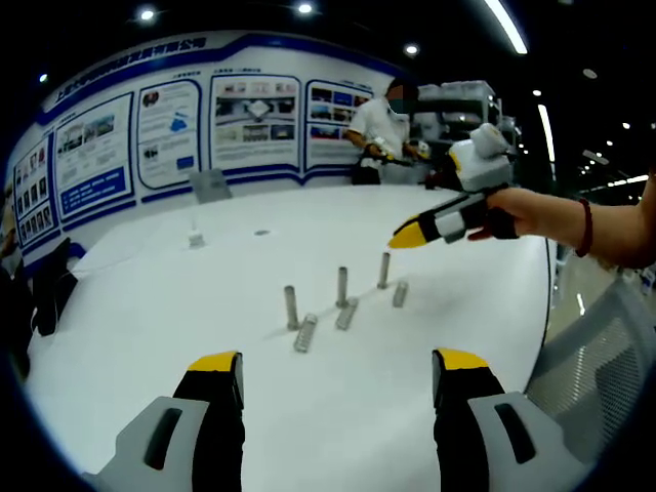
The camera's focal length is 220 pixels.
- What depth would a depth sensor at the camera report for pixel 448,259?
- 16.9 inches.
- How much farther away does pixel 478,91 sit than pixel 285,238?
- 36.3 inches.
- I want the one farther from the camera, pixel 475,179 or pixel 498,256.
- Pixel 498,256.
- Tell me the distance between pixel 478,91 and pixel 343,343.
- 104.1 inches.
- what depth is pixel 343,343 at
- 9.1 inches.
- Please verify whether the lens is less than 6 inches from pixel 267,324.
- No.
